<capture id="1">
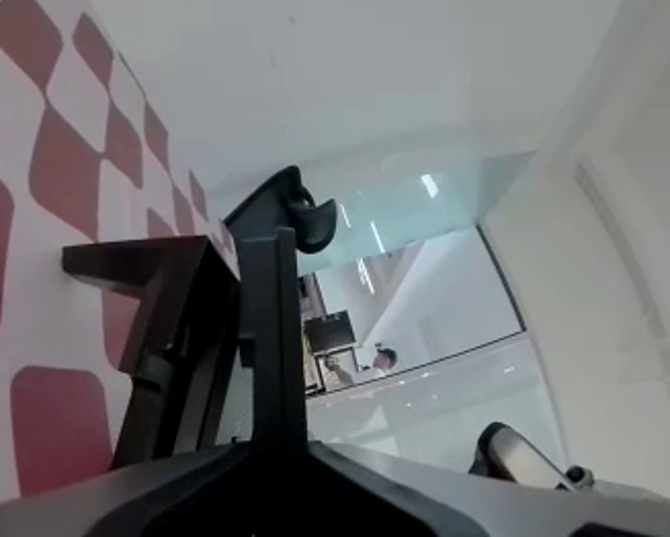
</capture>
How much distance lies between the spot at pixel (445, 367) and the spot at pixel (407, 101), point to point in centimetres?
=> About 161.8 centimetres.
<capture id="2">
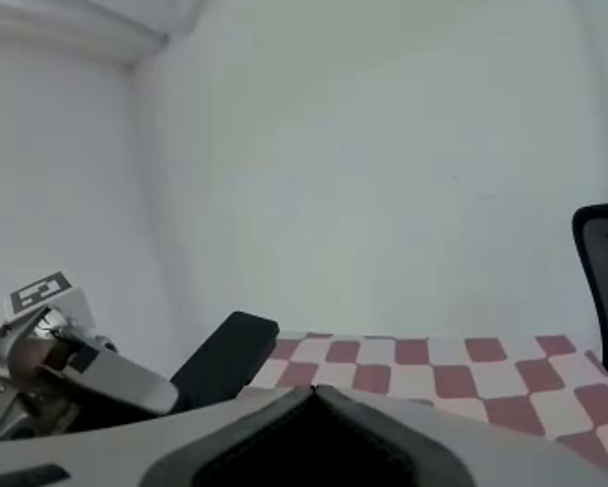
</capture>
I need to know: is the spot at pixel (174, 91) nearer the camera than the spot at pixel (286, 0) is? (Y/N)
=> N.
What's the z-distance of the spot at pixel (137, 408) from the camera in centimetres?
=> About 13.2 centimetres.
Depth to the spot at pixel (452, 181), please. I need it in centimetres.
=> About 92.3 centimetres.
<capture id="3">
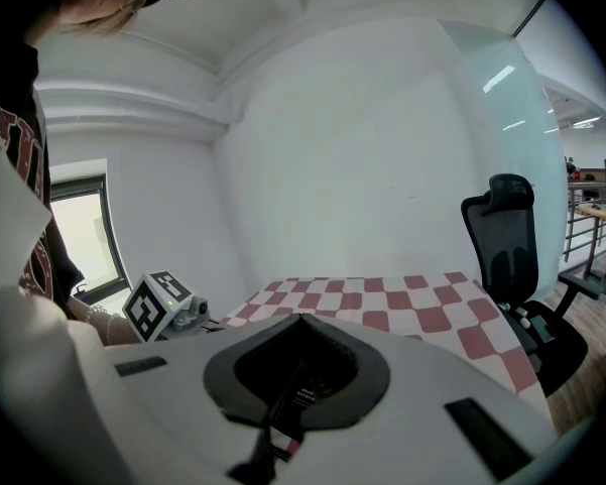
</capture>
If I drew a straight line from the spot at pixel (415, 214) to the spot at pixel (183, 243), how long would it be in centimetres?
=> About 180.3 centimetres.
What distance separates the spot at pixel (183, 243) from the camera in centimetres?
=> About 112.2 centimetres.
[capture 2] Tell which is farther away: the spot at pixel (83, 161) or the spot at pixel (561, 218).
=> The spot at pixel (83, 161).
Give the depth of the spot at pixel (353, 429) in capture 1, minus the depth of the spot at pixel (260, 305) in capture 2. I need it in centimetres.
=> 56.5 centimetres.
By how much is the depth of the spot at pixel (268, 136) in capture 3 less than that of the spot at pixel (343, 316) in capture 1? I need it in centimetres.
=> 198.5 centimetres.
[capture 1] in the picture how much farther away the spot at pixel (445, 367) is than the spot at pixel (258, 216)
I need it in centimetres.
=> About 103.4 centimetres.
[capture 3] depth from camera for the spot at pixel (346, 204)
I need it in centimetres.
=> About 101.2 centimetres.
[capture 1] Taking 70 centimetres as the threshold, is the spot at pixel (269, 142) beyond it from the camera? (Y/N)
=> Y.
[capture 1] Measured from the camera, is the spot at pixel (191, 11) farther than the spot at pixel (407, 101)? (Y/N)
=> N.
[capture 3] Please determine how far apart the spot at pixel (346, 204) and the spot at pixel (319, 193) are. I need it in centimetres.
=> About 21.1 centimetres.
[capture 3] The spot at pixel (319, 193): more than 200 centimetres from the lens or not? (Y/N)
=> N.
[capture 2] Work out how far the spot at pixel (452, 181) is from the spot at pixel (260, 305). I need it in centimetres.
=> About 101.5 centimetres.
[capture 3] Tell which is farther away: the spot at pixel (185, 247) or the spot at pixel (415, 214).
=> The spot at pixel (185, 247).
